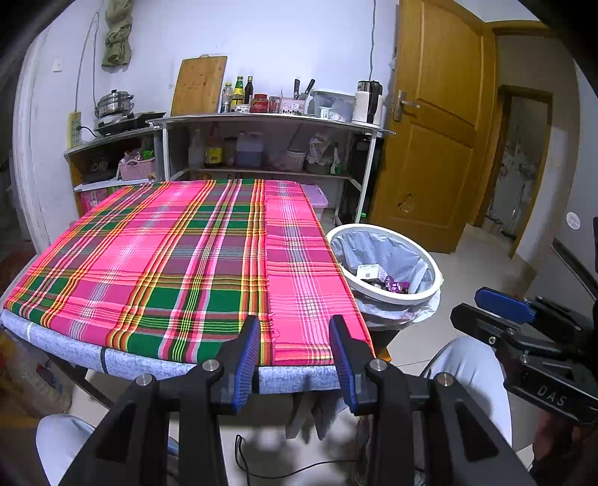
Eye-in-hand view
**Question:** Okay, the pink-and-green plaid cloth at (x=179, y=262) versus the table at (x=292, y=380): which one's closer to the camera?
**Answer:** The table

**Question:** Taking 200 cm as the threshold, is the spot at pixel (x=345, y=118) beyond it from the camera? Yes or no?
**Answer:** No

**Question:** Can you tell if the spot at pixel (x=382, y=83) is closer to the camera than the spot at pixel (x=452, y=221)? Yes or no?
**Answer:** Yes

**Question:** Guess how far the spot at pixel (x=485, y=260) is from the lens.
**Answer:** 153.9 cm

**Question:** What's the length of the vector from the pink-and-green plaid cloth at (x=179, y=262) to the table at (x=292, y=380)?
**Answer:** 21.7 cm

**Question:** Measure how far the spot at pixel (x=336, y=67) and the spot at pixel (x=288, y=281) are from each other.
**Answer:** 149.3 cm

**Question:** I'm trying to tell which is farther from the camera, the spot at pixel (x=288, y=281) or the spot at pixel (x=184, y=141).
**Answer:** The spot at pixel (x=184, y=141)

